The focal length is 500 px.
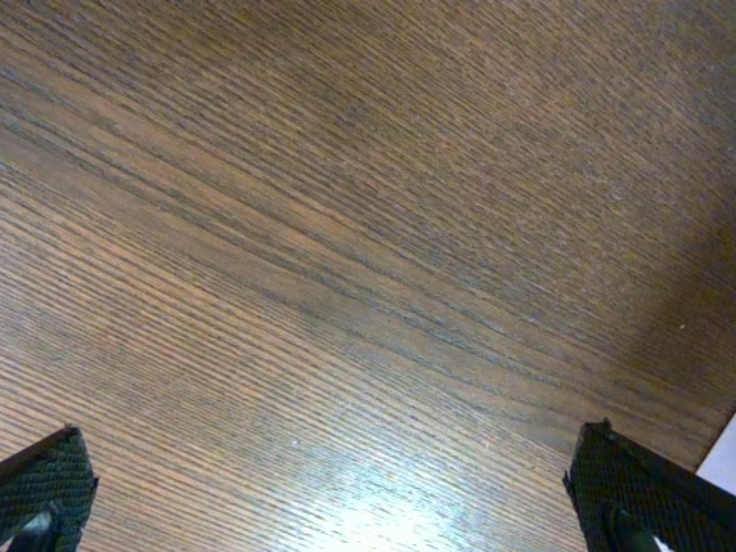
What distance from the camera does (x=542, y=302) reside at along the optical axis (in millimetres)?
169

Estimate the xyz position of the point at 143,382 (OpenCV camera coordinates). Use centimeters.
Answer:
(-6.7, 3.2, 14.3)

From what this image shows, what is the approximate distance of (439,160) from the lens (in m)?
0.152

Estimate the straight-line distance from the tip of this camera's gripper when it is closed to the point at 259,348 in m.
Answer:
0.062

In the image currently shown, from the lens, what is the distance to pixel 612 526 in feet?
0.282

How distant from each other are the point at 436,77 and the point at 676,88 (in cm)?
8.1

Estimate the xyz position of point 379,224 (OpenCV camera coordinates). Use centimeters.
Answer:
(0.3, -1.5, 15.1)

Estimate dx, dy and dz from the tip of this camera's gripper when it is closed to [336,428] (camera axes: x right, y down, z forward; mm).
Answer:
(-3, 15, 65)

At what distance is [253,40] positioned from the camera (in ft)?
0.438

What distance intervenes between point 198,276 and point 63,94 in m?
0.059

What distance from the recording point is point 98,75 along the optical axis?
4.96 inches

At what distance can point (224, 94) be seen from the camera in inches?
5.28

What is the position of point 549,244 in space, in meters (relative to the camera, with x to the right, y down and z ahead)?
(0.058, -0.010, 0.165)

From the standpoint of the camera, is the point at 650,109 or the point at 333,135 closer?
the point at 333,135

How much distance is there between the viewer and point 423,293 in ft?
0.520

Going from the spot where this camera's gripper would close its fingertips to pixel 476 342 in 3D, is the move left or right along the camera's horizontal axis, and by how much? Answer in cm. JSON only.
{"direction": "right", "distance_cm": 4.2}

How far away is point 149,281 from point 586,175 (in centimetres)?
13.9

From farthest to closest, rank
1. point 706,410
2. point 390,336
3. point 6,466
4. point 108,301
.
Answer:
point 706,410
point 390,336
point 108,301
point 6,466

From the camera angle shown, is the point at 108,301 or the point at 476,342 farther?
the point at 476,342

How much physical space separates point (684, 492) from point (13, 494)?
0.314 ft

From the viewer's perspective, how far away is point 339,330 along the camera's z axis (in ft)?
0.506

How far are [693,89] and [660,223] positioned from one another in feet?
0.143

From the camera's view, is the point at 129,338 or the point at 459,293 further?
the point at 459,293

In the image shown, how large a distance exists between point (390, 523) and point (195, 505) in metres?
0.066

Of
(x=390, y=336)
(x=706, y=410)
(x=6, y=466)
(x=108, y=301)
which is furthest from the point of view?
(x=706, y=410)

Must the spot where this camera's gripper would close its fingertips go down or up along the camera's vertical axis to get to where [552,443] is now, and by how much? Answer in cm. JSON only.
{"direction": "down", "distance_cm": 2.6}

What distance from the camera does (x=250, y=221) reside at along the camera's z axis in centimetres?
14.2
